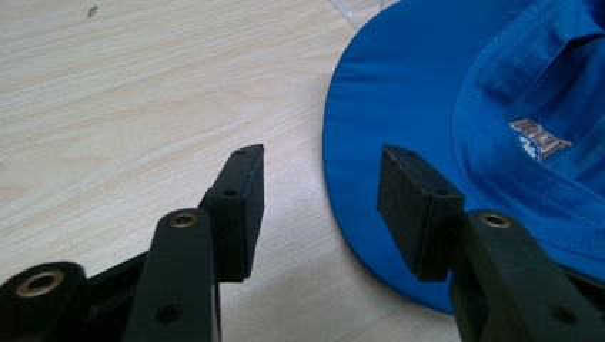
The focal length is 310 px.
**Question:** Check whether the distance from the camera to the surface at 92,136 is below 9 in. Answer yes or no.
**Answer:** Yes

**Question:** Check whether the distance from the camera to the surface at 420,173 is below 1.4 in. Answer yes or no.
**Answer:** No

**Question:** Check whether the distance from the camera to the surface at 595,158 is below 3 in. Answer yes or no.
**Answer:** No

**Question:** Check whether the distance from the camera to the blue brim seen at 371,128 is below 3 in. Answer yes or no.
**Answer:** No

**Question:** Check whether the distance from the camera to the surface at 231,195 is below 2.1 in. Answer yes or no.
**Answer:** No

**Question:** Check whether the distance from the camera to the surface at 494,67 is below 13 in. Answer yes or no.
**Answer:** Yes

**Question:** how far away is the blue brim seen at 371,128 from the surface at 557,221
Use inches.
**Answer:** 4 in

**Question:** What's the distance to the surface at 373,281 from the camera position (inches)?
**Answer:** 5 in

